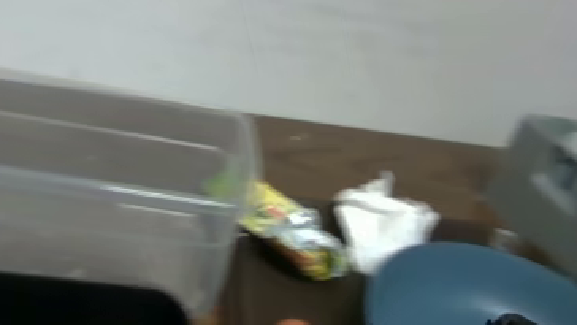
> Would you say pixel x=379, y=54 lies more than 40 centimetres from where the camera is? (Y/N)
Y
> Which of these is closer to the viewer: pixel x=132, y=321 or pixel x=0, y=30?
Pixel x=132, y=321
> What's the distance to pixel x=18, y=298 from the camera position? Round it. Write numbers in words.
Twenty-seven centimetres
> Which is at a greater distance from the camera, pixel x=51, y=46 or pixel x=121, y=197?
Pixel x=51, y=46
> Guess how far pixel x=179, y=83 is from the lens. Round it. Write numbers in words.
Sixty centimetres
